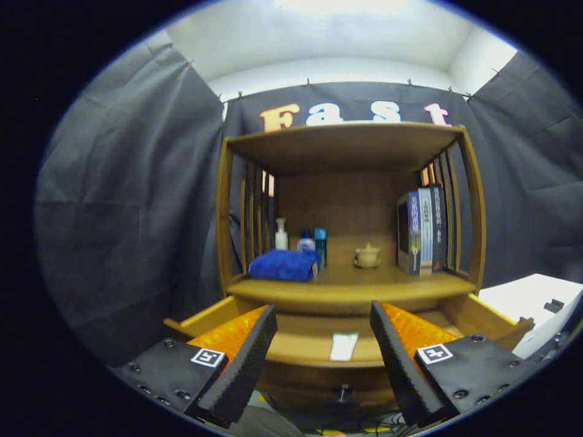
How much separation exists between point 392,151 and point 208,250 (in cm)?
112.1

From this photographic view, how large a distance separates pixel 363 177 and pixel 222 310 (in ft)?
2.354

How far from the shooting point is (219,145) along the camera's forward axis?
4.229 feet

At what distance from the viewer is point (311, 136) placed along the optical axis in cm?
43.6

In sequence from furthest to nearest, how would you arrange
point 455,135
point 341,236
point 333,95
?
point 333,95, point 341,236, point 455,135

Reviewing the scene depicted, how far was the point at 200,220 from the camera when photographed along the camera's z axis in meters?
1.127

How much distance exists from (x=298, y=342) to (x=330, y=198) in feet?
2.030

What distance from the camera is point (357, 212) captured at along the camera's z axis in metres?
0.764

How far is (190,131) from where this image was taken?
1024mm

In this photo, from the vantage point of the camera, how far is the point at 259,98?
128.3 centimetres

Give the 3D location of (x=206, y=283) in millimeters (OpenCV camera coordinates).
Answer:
(-538, 442, 1099)

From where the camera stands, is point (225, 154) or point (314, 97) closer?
point (225, 154)

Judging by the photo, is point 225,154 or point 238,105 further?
point 238,105

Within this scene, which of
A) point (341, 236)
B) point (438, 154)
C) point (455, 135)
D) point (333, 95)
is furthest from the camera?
point (333, 95)

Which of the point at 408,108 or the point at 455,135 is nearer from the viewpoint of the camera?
the point at 455,135

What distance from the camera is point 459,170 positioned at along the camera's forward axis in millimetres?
787

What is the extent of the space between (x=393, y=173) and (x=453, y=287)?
56.8cm

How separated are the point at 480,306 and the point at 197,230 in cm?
128.2

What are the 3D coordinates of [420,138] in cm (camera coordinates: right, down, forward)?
(29.4, -22.7, 37.0)

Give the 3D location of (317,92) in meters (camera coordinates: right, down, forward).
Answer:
(0.137, -1.001, 1.126)

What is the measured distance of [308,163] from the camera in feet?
2.151

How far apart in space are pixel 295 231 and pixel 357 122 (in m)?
0.576

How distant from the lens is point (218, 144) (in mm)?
1280
